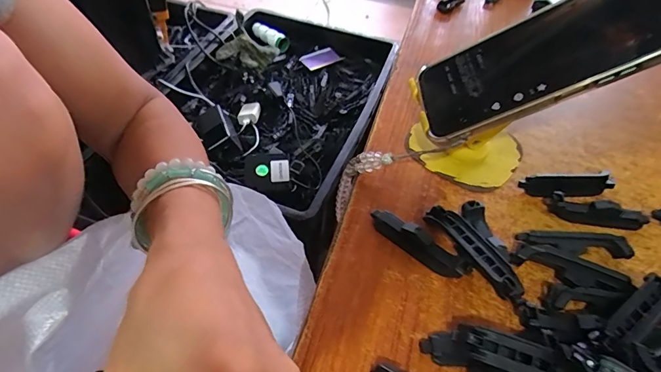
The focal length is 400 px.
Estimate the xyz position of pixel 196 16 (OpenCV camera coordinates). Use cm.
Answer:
(-34.3, -43.3, 103.0)

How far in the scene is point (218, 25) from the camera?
0.981 m

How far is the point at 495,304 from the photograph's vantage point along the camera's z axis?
0.261 metres

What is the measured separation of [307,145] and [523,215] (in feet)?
1.779

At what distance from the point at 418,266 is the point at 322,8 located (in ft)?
5.430

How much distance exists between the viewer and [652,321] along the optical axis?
238mm

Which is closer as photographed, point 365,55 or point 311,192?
point 311,192

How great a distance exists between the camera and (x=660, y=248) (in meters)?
0.299

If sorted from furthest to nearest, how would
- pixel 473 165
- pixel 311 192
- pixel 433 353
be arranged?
1. pixel 311 192
2. pixel 473 165
3. pixel 433 353

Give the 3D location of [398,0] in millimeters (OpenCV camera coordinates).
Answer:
(296, -812, 1762)

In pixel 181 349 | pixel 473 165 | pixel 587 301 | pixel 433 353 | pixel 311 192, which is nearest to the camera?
pixel 181 349

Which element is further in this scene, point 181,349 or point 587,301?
point 587,301

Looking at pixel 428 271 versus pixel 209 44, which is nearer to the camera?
pixel 428 271

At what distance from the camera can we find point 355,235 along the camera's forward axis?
28.8cm

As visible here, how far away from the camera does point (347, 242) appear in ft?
0.930

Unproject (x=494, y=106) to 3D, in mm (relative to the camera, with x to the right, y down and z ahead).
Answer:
(112, -54, 275)

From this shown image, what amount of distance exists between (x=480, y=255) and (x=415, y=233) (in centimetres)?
4.4

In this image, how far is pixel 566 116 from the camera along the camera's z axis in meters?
0.390

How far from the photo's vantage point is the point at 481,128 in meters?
0.275

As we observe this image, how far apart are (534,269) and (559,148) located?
0.140m

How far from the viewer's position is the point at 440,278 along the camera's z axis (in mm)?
269

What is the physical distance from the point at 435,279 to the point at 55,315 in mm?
251

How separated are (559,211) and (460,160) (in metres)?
0.083
